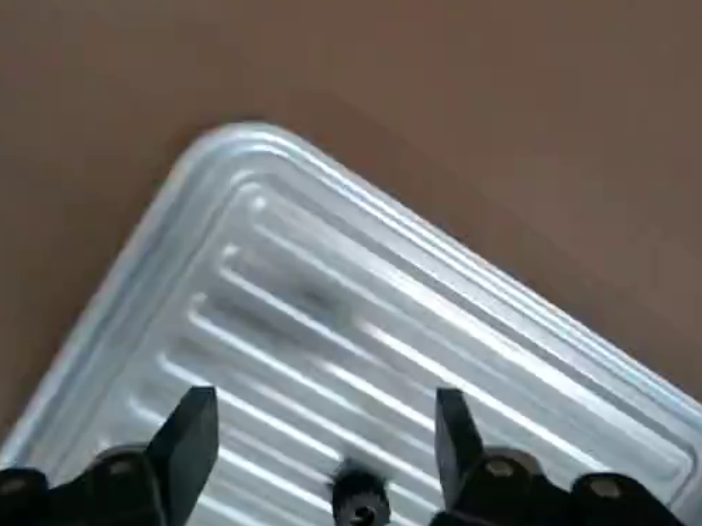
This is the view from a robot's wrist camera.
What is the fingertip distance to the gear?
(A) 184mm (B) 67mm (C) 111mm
(B) 67mm

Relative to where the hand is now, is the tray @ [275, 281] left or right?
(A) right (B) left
(B) left

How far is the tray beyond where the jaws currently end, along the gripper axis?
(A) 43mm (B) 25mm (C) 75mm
(A) 43mm

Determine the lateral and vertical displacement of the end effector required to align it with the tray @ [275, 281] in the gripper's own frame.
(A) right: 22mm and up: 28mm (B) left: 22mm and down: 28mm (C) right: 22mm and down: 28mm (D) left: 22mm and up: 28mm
(D) left: 22mm and up: 28mm

